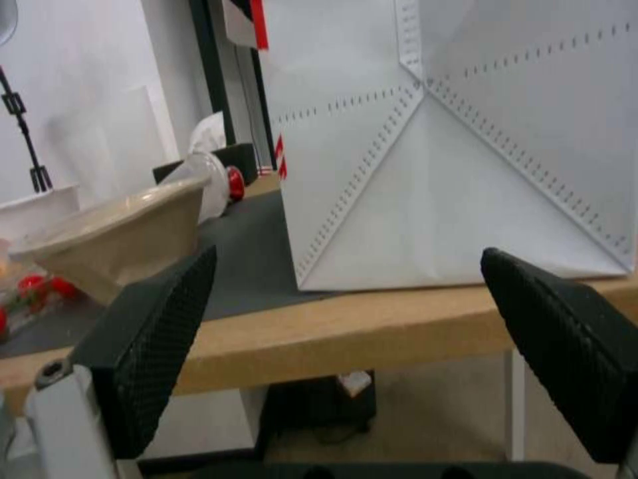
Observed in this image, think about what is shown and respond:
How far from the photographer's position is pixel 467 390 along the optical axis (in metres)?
1.112

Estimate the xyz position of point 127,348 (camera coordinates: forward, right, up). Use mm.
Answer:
(71, -42, -18)

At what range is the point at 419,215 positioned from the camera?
0.182 metres

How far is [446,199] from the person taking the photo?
17.5 centimetres

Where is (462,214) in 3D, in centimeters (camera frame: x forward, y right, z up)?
(17.3, 7.7, 1.1)

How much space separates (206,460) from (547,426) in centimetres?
107.6

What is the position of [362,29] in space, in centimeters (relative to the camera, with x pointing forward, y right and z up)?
(17.0, 2.3, 8.4)

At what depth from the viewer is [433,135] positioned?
171 millimetres

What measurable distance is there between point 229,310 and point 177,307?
136 millimetres

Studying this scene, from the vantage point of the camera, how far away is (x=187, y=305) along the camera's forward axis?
0.096 m

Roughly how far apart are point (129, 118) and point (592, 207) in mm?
896

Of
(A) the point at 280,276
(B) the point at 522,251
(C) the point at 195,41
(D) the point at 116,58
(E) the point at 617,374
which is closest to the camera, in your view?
(E) the point at 617,374

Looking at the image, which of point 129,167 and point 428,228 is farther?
point 129,167

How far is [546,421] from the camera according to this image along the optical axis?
940 millimetres

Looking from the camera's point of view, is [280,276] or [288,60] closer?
[288,60]

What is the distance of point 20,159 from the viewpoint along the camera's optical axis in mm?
891

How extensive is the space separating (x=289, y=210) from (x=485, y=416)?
3.490 feet

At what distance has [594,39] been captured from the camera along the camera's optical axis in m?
0.133

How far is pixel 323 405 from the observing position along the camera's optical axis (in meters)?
1.110

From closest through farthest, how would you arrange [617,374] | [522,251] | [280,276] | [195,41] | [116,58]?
[617,374]
[522,251]
[280,276]
[116,58]
[195,41]

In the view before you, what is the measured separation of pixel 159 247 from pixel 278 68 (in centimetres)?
17.8

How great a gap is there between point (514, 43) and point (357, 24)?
0.247 ft

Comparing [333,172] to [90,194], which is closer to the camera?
[333,172]
